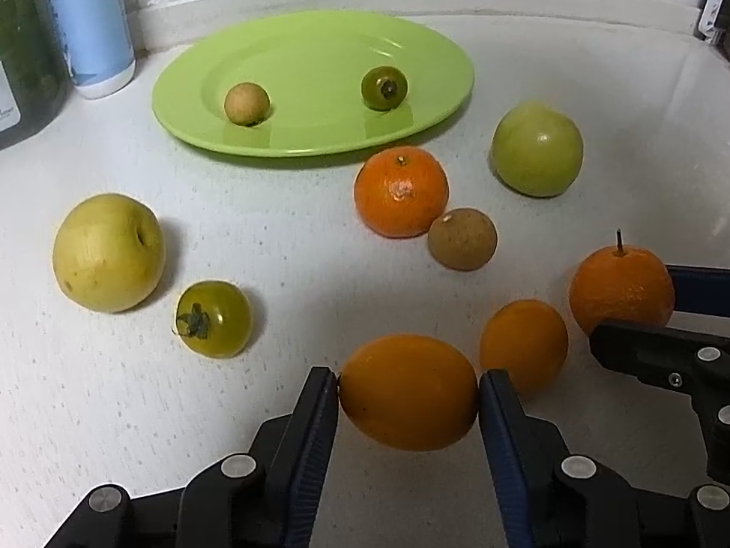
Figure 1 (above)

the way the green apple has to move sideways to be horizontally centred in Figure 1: left.
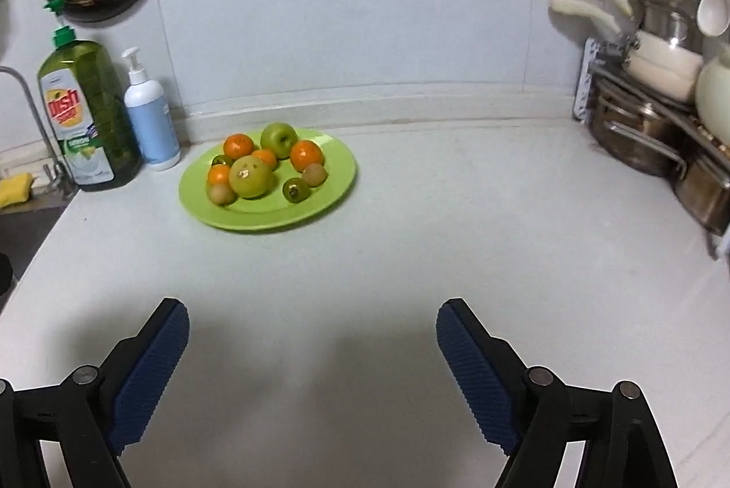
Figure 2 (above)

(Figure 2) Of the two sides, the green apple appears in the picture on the left.
